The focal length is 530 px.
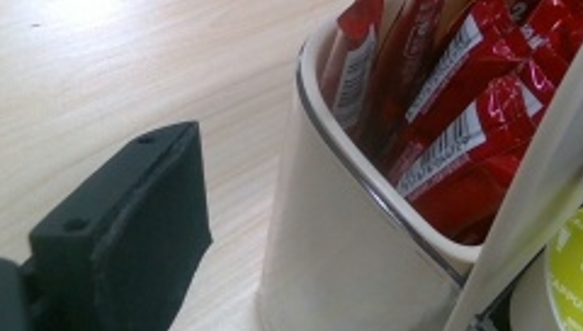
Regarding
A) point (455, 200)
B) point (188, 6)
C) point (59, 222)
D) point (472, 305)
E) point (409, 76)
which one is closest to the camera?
point (59, 222)

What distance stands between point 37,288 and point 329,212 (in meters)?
0.07

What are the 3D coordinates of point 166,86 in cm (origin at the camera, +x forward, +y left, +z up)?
(30.2, 6.9, 4.5)

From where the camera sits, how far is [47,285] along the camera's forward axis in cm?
7.0

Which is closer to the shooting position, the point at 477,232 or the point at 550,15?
the point at 477,232

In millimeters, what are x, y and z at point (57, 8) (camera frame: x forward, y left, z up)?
(327, 140, 95)

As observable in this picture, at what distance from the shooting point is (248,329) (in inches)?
8.93

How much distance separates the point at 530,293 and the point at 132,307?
0.10 metres

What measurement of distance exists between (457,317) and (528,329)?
0.147 ft

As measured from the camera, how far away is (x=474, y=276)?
92 millimetres

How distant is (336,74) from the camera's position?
0.395 feet

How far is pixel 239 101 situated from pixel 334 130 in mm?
192

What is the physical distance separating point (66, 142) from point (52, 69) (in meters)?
0.05

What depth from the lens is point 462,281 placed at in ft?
0.33

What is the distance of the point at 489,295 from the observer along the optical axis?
0.329 feet

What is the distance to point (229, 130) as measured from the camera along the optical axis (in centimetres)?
29.0

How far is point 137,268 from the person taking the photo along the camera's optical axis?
0.08 metres

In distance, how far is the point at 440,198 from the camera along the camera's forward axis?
12.4 cm

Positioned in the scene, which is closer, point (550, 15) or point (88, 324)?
point (88, 324)

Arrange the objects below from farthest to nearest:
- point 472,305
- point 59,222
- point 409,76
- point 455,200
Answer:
point 409,76
point 455,200
point 472,305
point 59,222

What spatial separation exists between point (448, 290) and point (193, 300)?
0.488 feet

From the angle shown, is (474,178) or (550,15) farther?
(550,15)

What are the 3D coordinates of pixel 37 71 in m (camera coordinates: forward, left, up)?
(0.294, 0.134, 0.051)
